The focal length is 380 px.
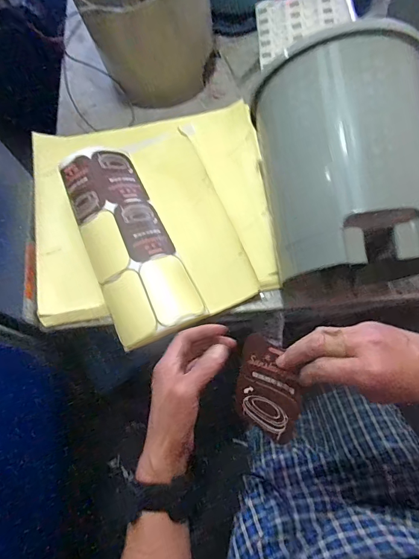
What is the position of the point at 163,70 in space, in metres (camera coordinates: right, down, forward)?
(-0.082, -0.374, 0.715)

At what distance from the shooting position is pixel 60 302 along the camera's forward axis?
0.610 m

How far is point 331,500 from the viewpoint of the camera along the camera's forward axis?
461 millimetres

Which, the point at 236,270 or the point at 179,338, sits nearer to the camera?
the point at 179,338

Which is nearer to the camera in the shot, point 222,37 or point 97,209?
point 97,209

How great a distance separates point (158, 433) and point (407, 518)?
0.316 m

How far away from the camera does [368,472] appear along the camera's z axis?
480mm

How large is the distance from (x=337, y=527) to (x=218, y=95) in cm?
72.1

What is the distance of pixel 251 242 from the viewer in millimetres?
599

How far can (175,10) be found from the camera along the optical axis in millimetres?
655

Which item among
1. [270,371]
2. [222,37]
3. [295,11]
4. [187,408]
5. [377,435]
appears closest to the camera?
[187,408]

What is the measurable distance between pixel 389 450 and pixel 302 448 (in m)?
0.118

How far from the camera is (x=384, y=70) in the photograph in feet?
1.345

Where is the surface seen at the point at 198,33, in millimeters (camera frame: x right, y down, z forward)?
(-18, -429, 694)

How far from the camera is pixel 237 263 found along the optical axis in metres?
0.591

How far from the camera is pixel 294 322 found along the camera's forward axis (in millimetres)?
589

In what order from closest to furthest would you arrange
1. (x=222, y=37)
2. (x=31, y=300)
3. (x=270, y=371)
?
(x=270, y=371) < (x=31, y=300) < (x=222, y=37)

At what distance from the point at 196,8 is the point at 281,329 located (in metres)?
0.554

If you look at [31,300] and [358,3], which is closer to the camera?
[31,300]

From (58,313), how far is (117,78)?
1.402 ft

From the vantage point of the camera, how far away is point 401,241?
40.2cm

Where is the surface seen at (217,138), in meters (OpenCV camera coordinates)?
(0.015, -0.243, 0.674)

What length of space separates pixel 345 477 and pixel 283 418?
0.217 m
